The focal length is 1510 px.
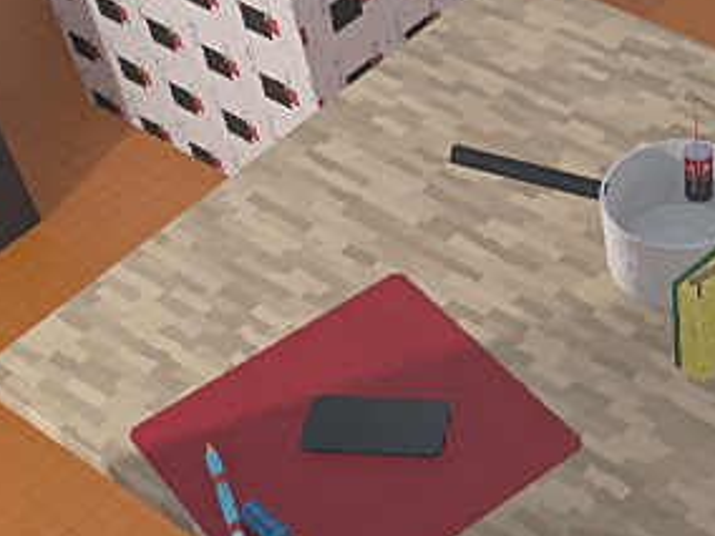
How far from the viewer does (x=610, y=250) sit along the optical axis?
5.223 feet

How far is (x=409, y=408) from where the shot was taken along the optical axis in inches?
60.52

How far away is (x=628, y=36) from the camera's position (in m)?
1.919

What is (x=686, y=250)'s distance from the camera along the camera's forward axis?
1.506 meters

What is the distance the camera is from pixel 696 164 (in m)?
1.284

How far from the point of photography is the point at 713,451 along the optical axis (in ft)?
4.711

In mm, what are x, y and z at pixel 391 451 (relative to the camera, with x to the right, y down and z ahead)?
(34, 181, 1504)

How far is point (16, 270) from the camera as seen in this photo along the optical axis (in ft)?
9.509

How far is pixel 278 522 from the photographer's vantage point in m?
1.452

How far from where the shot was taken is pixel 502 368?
156.2 cm
